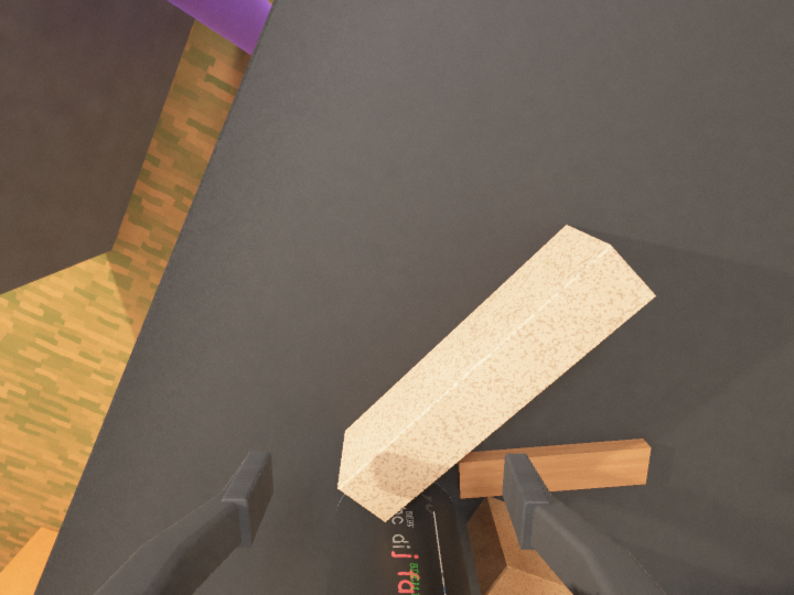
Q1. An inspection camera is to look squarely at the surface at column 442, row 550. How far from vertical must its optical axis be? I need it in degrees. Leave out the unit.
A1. 90

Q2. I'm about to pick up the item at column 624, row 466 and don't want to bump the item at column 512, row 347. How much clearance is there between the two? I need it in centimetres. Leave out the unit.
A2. 2.8

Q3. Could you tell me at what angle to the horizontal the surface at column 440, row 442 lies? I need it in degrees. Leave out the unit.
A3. 0

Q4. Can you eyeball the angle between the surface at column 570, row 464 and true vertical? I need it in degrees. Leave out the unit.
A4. 90

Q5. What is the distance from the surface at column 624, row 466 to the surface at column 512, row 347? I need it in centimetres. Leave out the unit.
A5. 13.4

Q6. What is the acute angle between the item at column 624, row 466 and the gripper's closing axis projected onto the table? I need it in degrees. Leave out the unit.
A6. 5

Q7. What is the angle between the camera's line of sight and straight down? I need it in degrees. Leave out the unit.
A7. 20

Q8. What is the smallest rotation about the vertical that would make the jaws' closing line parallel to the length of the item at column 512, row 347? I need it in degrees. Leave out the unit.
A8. 47

